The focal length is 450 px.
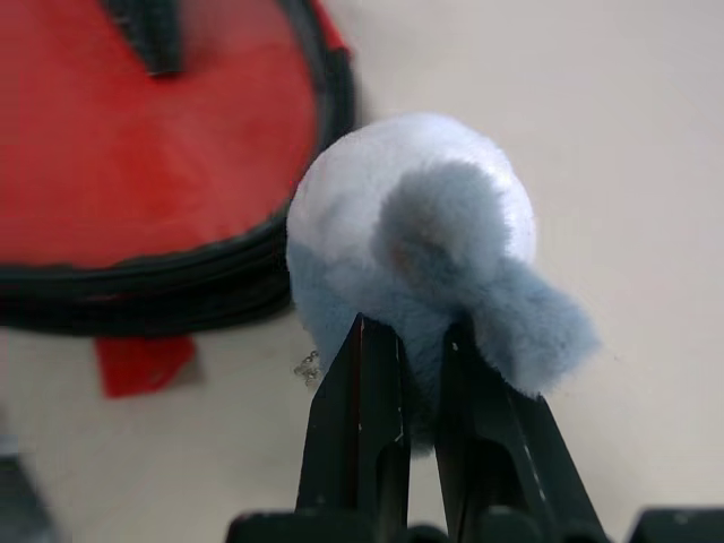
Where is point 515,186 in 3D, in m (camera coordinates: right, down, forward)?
(0.028, -0.015, 0.079)

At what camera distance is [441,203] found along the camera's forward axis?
2.57 inches

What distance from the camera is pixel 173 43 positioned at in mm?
162

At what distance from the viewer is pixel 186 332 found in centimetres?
14.7

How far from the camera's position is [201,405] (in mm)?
138

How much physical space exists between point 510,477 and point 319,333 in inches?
1.91

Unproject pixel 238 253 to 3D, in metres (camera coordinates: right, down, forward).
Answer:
(-0.039, -0.006, 0.146)

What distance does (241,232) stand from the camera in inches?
5.90

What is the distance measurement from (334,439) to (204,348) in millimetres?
97

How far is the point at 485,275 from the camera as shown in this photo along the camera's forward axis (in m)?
0.066

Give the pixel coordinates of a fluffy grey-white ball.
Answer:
(413, 215)

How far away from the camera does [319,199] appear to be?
0.097m

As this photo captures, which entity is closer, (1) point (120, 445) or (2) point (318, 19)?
(1) point (120, 445)

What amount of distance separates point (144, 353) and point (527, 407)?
0.122m

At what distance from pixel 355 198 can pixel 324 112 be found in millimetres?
102

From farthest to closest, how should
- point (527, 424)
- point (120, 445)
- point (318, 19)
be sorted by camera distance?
1. point (318, 19)
2. point (120, 445)
3. point (527, 424)

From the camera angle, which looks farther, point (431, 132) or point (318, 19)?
point (318, 19)

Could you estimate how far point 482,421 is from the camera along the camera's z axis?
6.0 cm
